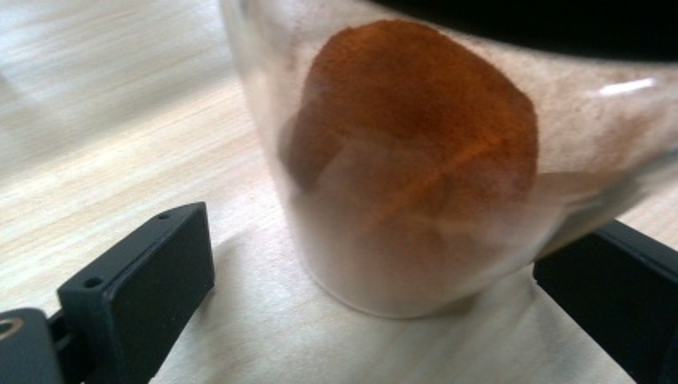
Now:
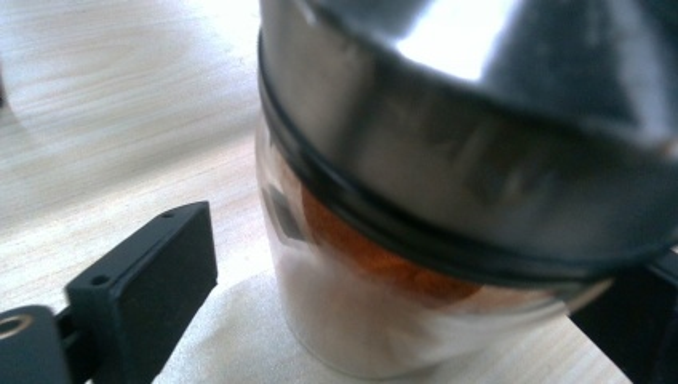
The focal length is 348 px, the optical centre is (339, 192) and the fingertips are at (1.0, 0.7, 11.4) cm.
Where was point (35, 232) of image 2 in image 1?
[26, 184]
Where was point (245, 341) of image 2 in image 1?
[256, 285]
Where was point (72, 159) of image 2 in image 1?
[59, 106]
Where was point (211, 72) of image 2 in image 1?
[200, 6]
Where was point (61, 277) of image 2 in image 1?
[56, 228]
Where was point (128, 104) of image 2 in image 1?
[113, 46]
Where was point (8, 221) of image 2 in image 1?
out of view
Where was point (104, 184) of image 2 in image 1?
[95, 131]
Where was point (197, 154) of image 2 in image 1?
[192, 93]
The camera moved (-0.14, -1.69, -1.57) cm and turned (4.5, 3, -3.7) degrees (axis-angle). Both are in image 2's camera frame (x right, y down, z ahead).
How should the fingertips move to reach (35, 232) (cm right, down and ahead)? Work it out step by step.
Match in image 1: (26, 184)
Lens distortion: small
Corrected for the turn = (26, 184) rotated by (-4.5, -3, 3.7) degrees = (-8, 190)
Shift in x = -8 - 35 = -43 px
Pixels from centre = -8 - 339 = -347 px
Depth = (focal length * move right - pixels from centre * move ahead) / shift = (348 * (-0.14) - (-347) * (-1.57)) / (-43) = (-48.72 - 544.79) / (-43) = -593.51 / (-43) = 13.8 cm
Right of the camera = (x - centre x) * depth / focal length = (35 - 339) * 13.8 / 348 = -12.1 cm
Down from the camera = (y - centre y) * depth / focal length = (232 - 192) * 13.8 / 348 = 1.6 cm
Offset = (right, down, depth) - fingertips = (-12.1, 1.6, 13.8) - (1.0, 0.7, 11.4) = (-13.1, 0.9, 2.4) cm
Is that point where the fingertips would close? no
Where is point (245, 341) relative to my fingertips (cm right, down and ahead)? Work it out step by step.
Match in image 1: (256, 285)
Lens distortion: small
Corrected for the turn = (256, 285) rotated by (-4.5, -3, 3.7) degrees = (227, 310)
Shift in y = 310 - 341 = -31 px
Pixels from centre = 310 - 192 = 118 px
Depth = (focal length * move down - pixels from centre * move ahead) / shift = (348 * (-1.69) - 118 * (-1.57)) / (-31) = (-588.12 - (-185.26)) / (-31) = -402.86 / (-31) = 13.0 cm
Right of the camera = (x - centre x) * depth / focal length = (245 - 339) * 13.0 / 348 = -3.5 cm
Down from the camera = (y - centre y) * depth / focal length = (341 - 192) * 13.0 / 348 = 5.6 cm
Offset = (right, down, depth) - fingertips = (-3.5, 5.6, 13.0) - (1.0, 0.7, 11.4) = (-4.5, 4.9, 1.6) cm
Is that point where the fingertips would close? no
